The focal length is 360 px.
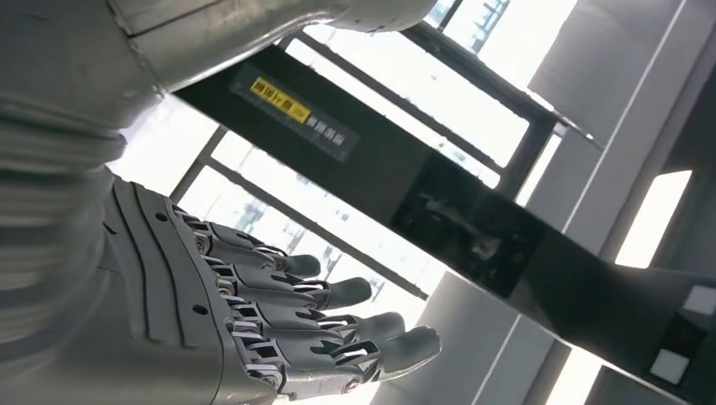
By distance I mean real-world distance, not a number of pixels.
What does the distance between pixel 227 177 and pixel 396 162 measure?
199.2 cm

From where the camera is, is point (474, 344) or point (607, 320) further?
point (474, 344)

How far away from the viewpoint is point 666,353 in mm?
427

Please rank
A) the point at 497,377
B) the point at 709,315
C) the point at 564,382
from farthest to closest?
the point at 497,377
the point at 564,382
the point at 709,315

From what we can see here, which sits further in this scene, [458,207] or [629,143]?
[629,143]

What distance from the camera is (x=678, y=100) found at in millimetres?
2469

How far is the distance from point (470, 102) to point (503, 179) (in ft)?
1.952

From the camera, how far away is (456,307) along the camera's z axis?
2162 millimetres

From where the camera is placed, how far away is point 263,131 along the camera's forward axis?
1.726ft

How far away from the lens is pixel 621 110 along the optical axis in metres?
2.492

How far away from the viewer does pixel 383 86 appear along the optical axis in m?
2.571

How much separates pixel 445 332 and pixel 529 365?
20.41 inches

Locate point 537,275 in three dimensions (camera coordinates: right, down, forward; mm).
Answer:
(279, 106, 558)

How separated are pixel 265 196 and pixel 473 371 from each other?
5.382 feet

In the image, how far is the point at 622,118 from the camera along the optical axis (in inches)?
96.82

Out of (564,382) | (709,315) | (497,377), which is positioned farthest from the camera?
(497,377)

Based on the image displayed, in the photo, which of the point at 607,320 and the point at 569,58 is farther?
the point at 569,58

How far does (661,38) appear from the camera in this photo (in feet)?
8.406

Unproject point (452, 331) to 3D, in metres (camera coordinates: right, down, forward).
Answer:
(0.565, 0.732, 2.139)

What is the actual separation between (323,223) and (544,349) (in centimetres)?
151.6

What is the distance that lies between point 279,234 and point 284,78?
6.073 ft

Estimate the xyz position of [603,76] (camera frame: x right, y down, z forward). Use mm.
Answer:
(1735, -919, 2529)

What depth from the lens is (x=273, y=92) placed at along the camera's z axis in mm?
530
